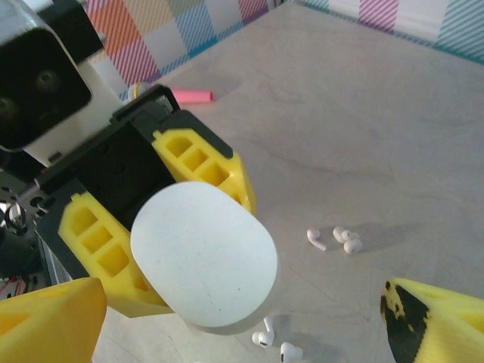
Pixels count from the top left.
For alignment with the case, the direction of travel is left.
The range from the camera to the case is 9 centimeters.
